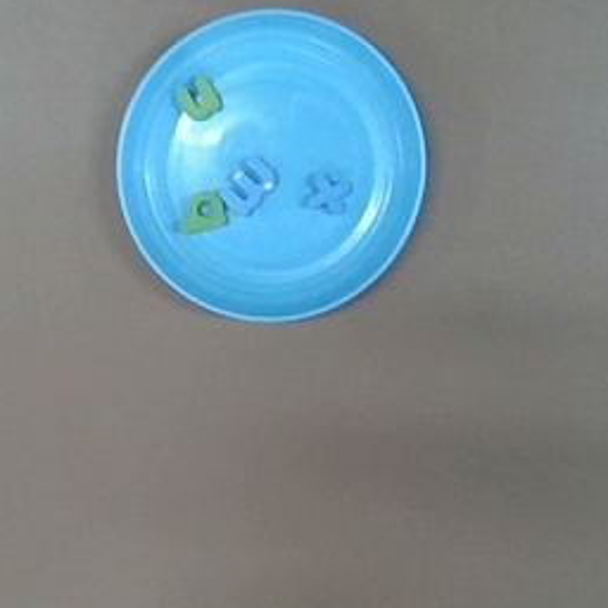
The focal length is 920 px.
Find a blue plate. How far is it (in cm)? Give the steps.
Position in the image: (269, 138)
Endpoints: (271, 10), (271, 319)
Size in the image = 319 - 10 = 309 px
True size ≈ 19.9 cm
Distance from the camera = focal length × true size / size in the image = 920 × 19.9 / 309 = 59.2 cm
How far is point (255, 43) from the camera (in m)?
0.599
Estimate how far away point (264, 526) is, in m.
0.668
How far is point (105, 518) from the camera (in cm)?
67.3
